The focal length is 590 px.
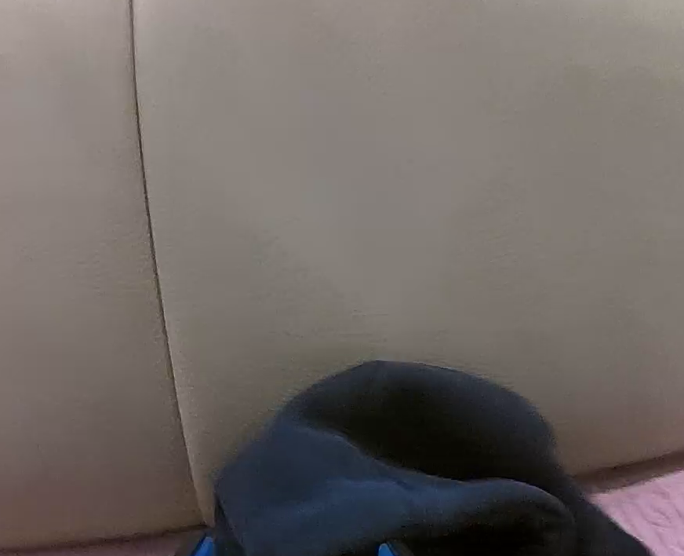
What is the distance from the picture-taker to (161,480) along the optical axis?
0.857ft

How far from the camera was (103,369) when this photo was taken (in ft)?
0.787

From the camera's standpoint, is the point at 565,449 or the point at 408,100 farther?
the point at 565,449

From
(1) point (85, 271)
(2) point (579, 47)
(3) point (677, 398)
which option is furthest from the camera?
(3) point (677, 398)

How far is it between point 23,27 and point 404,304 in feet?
0.696

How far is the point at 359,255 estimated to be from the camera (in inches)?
10.11

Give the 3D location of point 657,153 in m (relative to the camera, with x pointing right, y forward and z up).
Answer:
(0.175, 0.290, 0.077)

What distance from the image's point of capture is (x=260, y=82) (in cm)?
23.7

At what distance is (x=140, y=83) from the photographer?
224 mm

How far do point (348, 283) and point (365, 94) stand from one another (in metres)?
0.084

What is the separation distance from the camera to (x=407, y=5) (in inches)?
9.80

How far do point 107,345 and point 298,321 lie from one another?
3.31 inches

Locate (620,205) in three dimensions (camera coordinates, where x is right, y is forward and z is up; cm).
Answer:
(14.8, 28.7, 4.4)

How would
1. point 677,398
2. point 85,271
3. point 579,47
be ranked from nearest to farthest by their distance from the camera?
point 85,271 < point 579,47 < point 677,398

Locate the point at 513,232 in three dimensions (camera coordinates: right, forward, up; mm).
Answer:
(82, 273, 24)

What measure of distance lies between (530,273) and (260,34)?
0.546 feet

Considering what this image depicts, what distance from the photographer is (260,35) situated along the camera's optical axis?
23.5 cm

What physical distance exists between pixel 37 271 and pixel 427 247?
17.1 centimetres

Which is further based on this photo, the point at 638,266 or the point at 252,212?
the point at 638,266

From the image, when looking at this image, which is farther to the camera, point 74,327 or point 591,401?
point 591,401

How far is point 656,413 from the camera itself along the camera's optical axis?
1.050ft

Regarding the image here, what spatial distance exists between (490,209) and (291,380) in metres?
0.122

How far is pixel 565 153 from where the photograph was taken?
27.5 cm
